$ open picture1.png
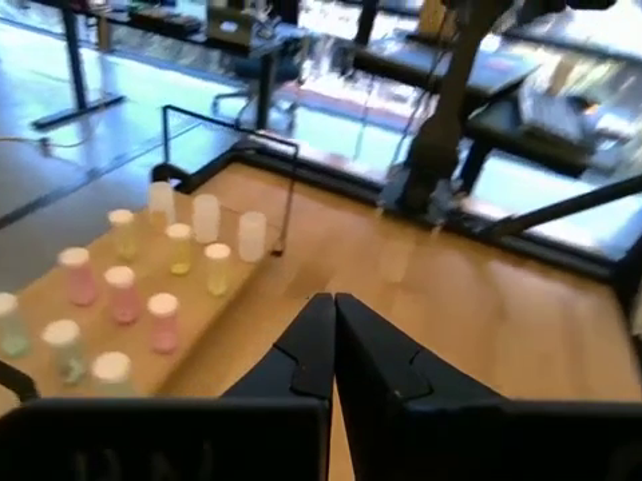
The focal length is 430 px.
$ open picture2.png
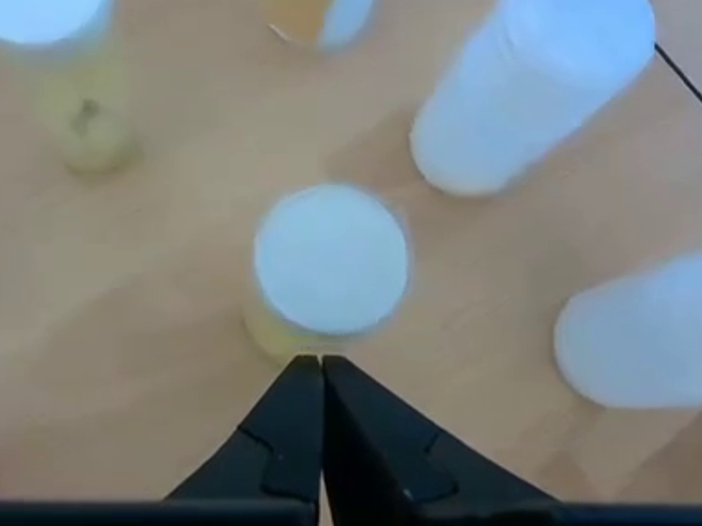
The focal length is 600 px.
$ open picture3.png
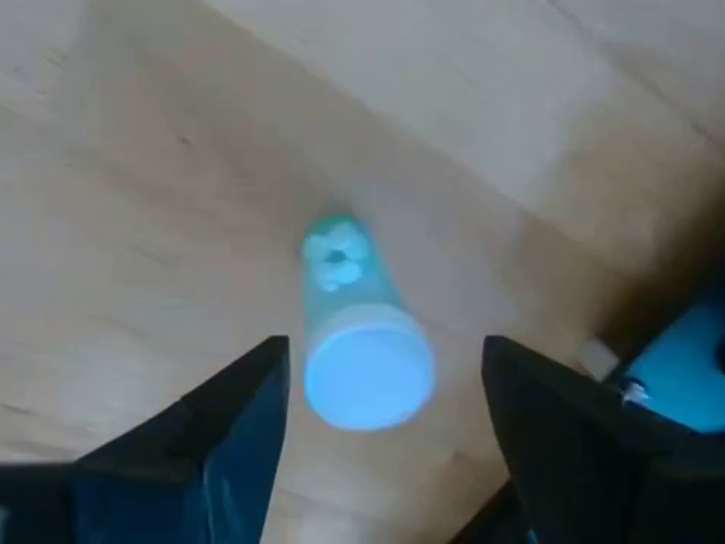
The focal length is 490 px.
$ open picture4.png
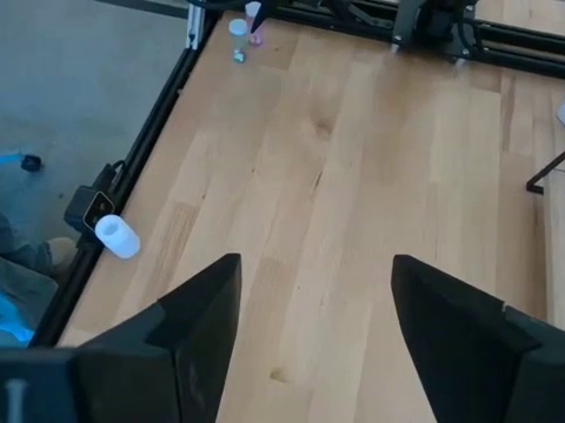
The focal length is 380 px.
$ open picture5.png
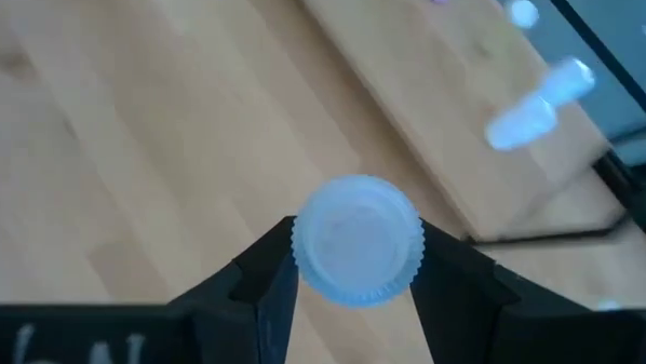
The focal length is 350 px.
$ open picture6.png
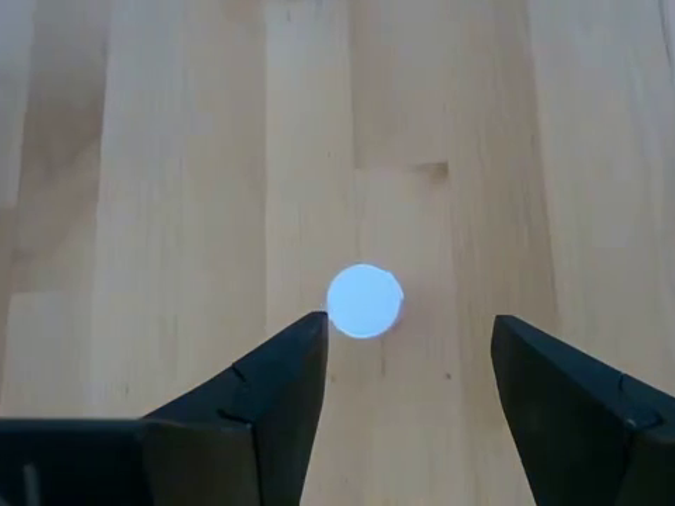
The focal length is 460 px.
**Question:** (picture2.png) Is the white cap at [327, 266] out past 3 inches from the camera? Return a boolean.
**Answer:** True

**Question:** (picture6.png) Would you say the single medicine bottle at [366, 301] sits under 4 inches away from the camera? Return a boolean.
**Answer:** False

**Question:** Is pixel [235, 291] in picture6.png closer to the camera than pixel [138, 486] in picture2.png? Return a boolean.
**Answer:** False

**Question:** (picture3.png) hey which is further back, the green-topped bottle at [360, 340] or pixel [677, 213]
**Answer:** Pixel [677, 213].

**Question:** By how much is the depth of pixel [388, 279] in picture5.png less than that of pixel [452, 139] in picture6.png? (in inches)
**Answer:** 5.8 inches.

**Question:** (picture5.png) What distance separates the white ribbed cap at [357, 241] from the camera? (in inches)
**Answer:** 3.3 inches.

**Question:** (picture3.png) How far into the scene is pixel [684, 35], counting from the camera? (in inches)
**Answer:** 5.2 inches.

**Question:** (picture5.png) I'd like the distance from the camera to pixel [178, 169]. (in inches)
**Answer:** 14.2 inches.

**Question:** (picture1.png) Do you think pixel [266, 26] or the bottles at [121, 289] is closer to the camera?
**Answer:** The bottles at [121, 289].

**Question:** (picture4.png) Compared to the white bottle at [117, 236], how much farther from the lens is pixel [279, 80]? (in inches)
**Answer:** 6.8 inches.

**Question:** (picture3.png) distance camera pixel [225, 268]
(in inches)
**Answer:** 5.9 inches.

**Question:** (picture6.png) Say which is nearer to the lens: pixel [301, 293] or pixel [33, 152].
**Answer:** Pixel [301, 293].

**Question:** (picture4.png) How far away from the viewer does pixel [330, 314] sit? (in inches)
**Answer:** 17.3 inches.

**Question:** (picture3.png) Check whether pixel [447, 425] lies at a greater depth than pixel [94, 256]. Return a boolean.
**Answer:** True

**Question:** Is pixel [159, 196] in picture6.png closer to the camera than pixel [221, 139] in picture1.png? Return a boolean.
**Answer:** True

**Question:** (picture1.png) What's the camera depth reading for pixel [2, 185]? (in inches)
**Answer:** 81.4 inches.

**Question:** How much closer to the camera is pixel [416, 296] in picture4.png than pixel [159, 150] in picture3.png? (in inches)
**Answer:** 1.5 inches.

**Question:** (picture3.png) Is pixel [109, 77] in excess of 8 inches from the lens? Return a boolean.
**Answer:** False

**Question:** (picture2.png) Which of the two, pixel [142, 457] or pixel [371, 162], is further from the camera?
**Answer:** Pixel [371, 162].

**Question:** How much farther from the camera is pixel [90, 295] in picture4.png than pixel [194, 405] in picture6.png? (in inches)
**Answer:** 15.0 inches.

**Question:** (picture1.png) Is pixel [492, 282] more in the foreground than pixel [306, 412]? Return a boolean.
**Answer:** False

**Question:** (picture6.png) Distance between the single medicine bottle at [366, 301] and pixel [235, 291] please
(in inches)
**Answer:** 3.7 inches.

